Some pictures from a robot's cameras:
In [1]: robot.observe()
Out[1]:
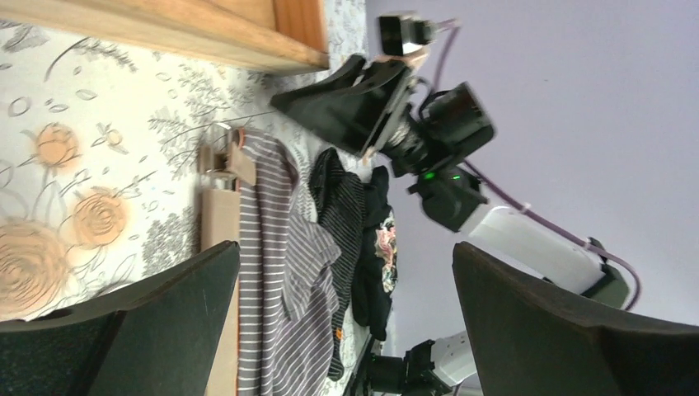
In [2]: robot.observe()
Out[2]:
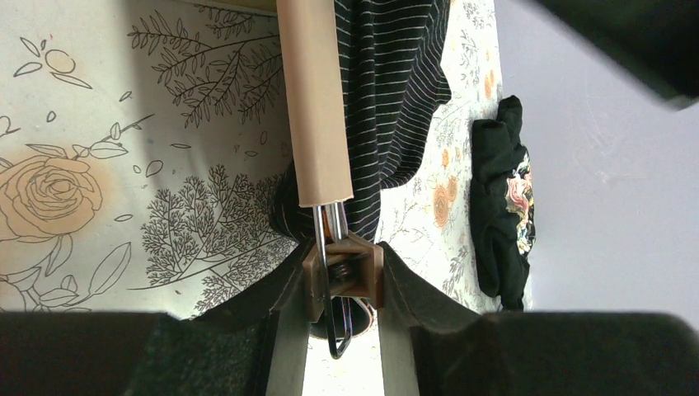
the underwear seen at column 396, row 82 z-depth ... 173 millimetres.
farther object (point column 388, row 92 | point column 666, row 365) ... Point column 388, row 92.
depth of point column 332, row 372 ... 227 millimetres.
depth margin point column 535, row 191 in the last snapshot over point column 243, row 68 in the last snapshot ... 557 millimetres.
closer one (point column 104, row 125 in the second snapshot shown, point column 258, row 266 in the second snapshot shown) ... Point column 104, row 125 in the second snapshot shown.
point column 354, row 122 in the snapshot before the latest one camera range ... 337 millimetres.
